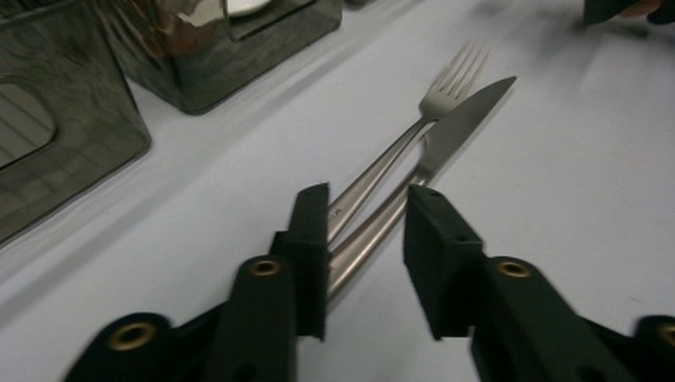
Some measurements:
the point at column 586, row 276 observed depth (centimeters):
16.0
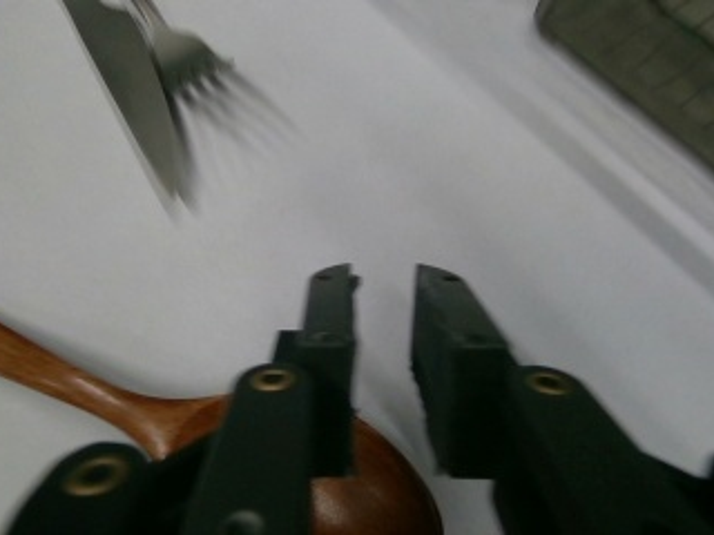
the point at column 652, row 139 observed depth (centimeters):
16.0
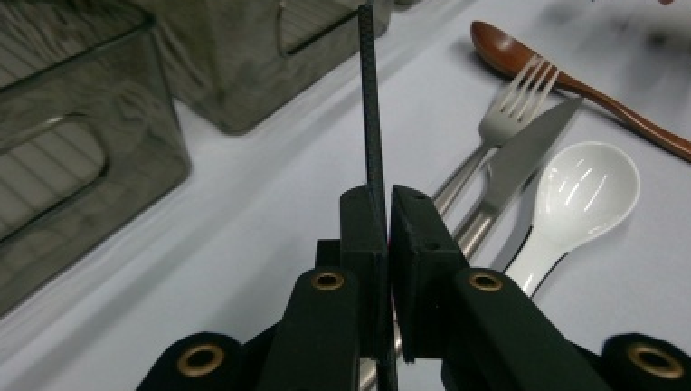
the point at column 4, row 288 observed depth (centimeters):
13.5
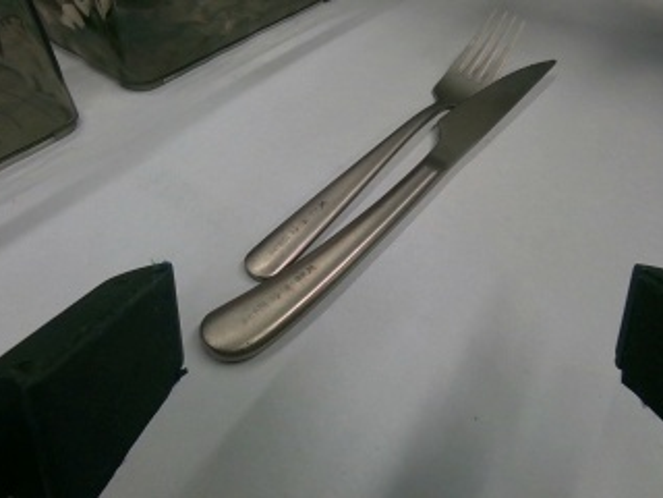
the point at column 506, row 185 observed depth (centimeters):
18.6
